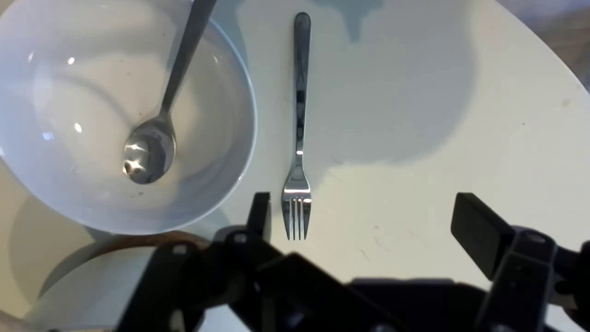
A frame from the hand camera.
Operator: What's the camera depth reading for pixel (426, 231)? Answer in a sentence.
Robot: The depth is 34.0 centimeters.
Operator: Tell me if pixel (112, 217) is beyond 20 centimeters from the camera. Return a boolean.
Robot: True
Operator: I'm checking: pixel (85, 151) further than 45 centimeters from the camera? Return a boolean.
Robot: False
